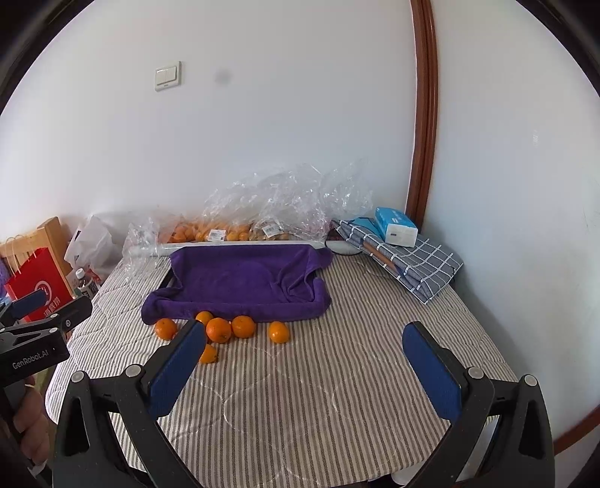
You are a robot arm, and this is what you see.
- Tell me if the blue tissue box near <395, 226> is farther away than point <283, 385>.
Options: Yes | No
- Yes
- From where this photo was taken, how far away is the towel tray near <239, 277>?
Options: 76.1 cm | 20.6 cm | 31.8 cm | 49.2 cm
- 49.2 cm
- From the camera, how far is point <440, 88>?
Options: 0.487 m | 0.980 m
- 0.487 m
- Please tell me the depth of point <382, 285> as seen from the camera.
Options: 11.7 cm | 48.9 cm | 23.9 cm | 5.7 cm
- 48.9 cm
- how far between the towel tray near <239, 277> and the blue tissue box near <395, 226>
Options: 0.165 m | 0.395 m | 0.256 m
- 0.395 m
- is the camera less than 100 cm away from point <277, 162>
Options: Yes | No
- Yes
